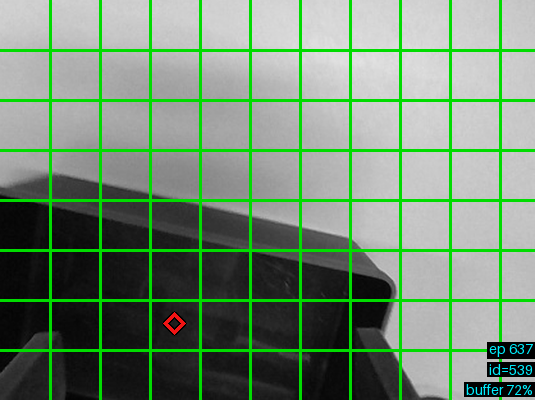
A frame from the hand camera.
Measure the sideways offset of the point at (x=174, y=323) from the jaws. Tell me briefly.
0.050 m left to line up with the point at (x=174, y=323).
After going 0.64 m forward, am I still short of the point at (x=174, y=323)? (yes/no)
no
